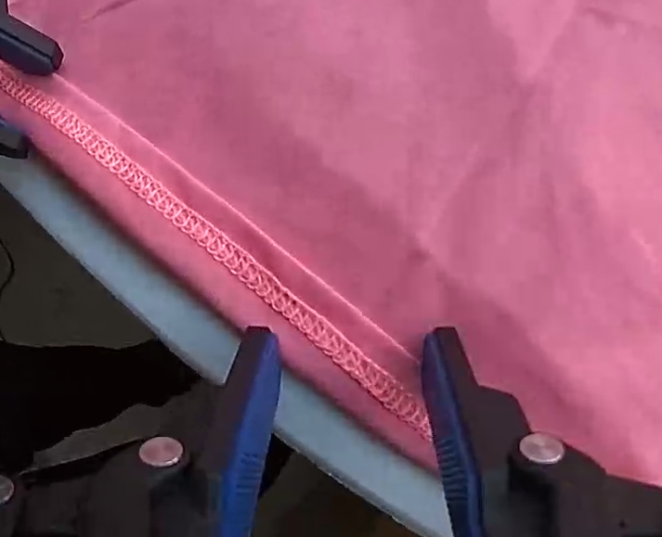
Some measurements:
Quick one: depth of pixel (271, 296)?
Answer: 14.1 centimetres
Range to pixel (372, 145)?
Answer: 14.2 centimetres
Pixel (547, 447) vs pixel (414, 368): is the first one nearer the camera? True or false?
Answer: True
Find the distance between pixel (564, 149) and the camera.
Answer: 13.7 centimetres
